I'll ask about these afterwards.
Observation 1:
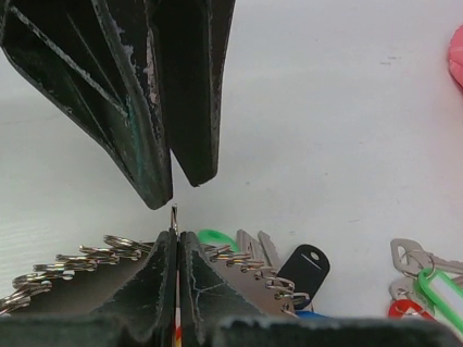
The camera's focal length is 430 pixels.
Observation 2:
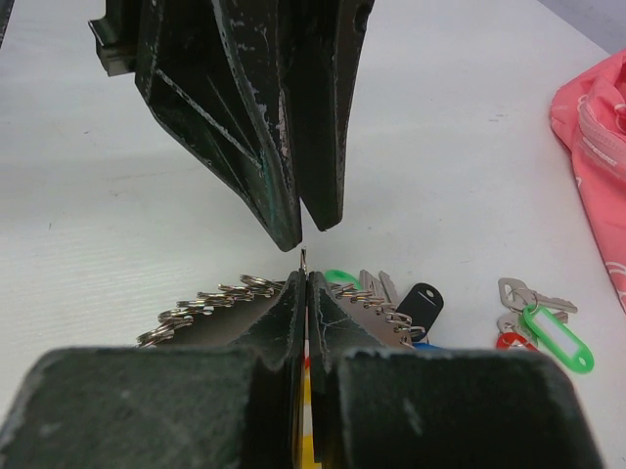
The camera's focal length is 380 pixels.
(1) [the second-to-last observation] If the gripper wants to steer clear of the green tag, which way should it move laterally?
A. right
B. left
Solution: B.
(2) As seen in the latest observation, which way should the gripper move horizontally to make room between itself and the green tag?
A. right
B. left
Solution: B.
